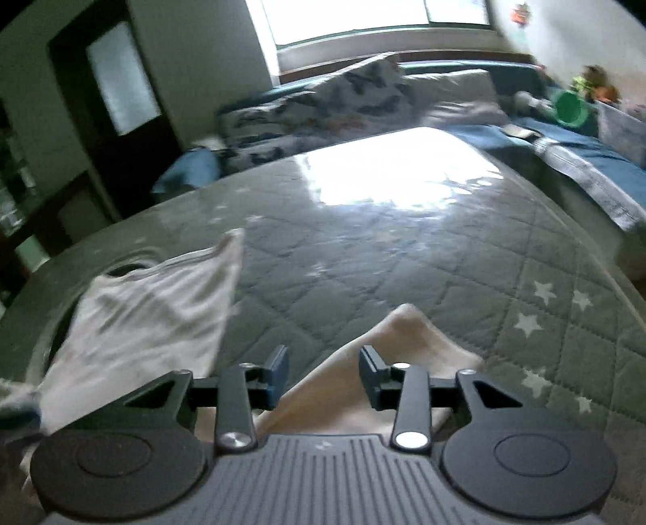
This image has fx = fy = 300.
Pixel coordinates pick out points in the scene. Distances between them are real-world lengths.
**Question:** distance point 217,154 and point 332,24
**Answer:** 162.1 centimeters

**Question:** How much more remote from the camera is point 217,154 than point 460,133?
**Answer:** 25.0 centimeters

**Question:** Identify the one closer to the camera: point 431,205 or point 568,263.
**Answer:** point 568,263

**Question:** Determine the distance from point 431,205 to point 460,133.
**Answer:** 132.4 centimeters

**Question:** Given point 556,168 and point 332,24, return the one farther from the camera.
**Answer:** point 332,24

